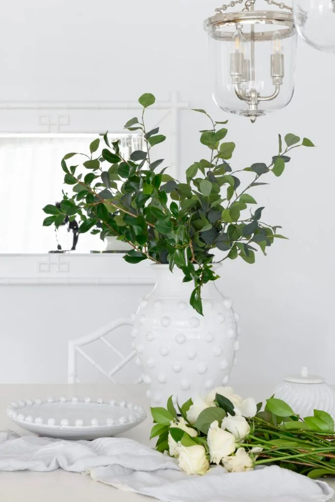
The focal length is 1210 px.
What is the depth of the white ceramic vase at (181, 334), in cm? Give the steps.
Edge pixels: (165, 264), (165, 406)
True size ≈ 38.8 cm
Size in the image = 406 − 264 = 142 px
Distance = focal length × true size / size in the image = 1210 × 38.8 / 142 = 330.6 cm
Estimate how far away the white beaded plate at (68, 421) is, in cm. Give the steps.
Edge pixels: (9, 418), (145, 418)
True size ≈ 36.1 cm
Size in the image = 145 − 9 = 136 px
Distance = focal length × true size / size in the image = 1210 × 36.1 / 136 = 321.2 cm
